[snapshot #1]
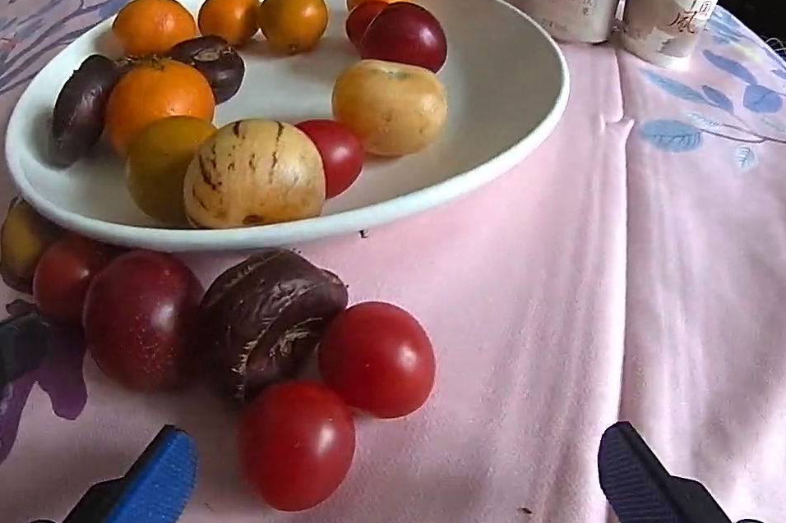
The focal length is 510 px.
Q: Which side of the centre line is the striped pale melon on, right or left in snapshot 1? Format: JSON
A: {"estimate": "left"}
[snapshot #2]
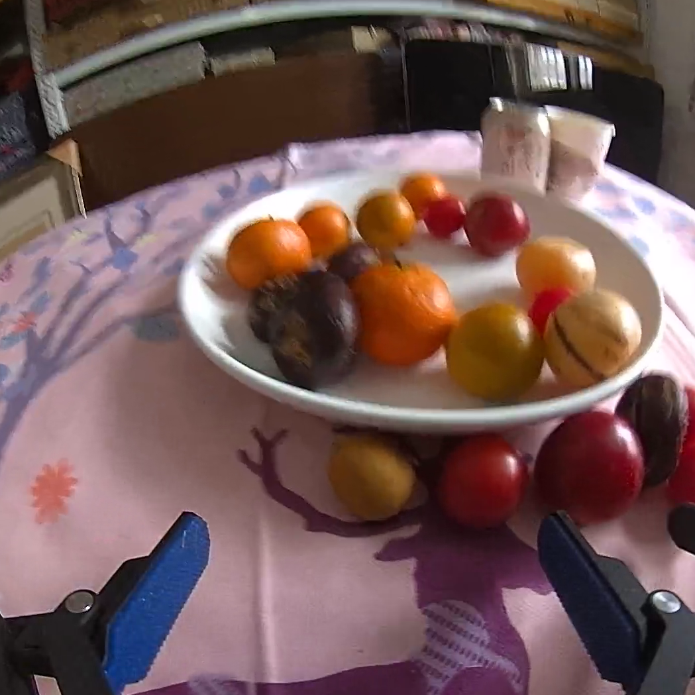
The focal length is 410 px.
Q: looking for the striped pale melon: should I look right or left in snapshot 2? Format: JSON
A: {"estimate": "right"}
